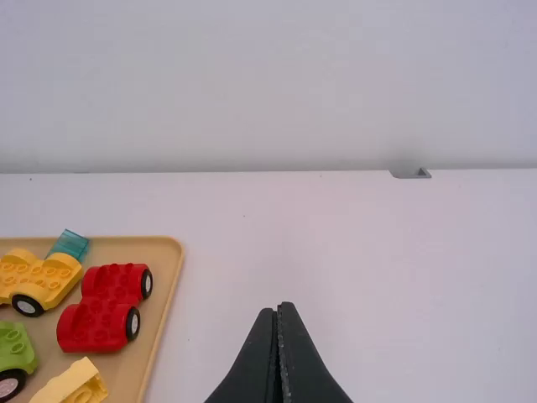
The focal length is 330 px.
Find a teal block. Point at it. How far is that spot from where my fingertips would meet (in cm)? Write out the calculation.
Where the fingertips would meet: pixel (277, 323), depth ≈ 9.5 cm
Teal block: pixel (71, 243), depth ≈ 37.2 cm
Ahead = object depth − fingertip depth = 37.2 − 9.5 = 27.7 cm
Right of the fingertips ≈ -23.4 cm
Down from the fingertips ≈ 1.0 cm
Distance = √(ahead² + right² + down²) = √(27.7² + (-23.4)² + 1.0²) = 36.3 cm
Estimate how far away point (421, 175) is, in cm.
56.5
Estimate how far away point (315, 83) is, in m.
0.515
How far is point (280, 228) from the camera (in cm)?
43.2
